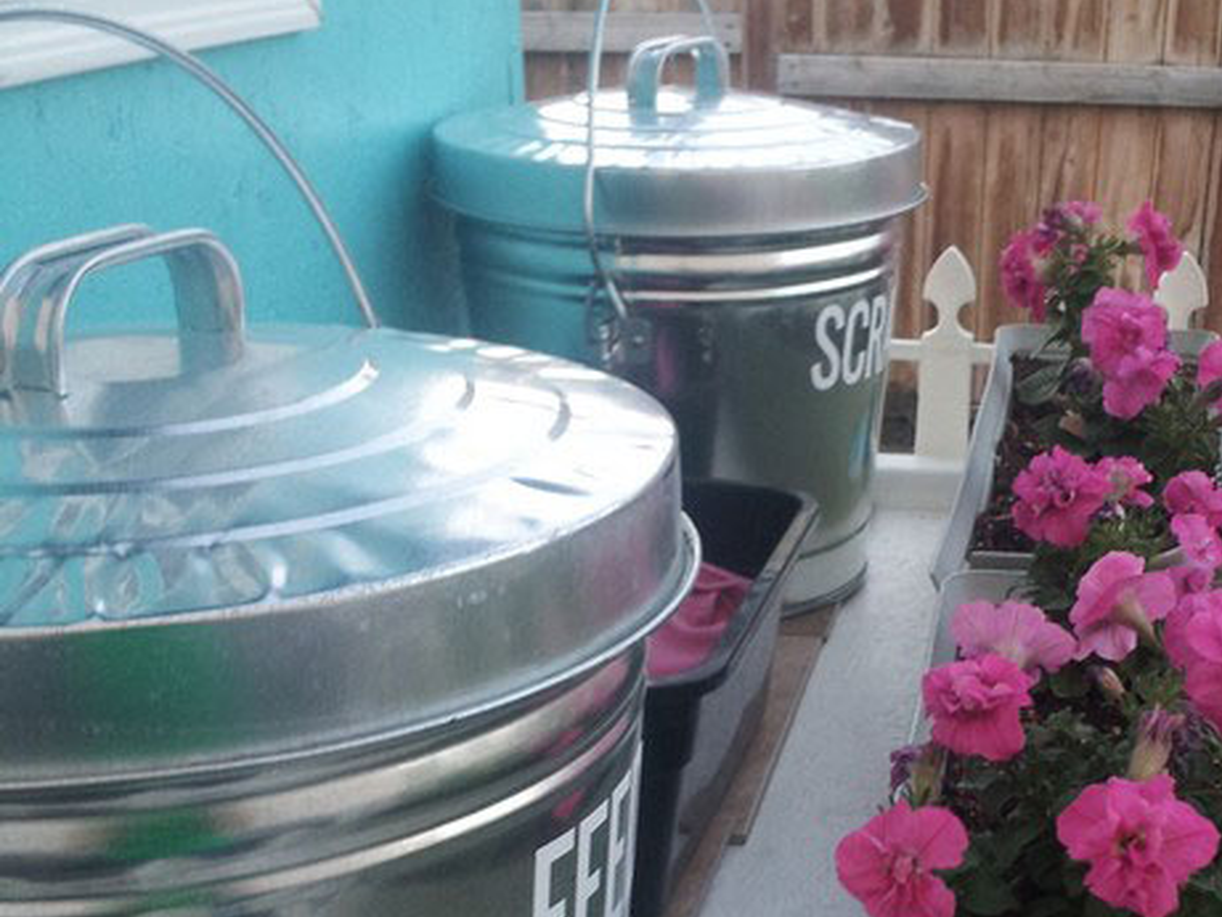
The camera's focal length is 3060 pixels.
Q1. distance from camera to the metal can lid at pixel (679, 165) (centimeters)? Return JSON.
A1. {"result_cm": 193}

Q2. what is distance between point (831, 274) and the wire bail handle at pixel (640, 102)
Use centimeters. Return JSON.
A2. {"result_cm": 18}

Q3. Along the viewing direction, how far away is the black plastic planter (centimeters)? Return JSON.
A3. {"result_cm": 165}

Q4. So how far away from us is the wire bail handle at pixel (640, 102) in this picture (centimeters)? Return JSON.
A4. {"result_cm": 206}

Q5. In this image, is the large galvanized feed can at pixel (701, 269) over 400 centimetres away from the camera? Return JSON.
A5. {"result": false}

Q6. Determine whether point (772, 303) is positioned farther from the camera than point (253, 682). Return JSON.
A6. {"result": true}

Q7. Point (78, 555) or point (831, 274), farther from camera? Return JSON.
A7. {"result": "point (831, 274)"}

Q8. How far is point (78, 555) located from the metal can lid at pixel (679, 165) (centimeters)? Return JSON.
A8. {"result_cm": 82}

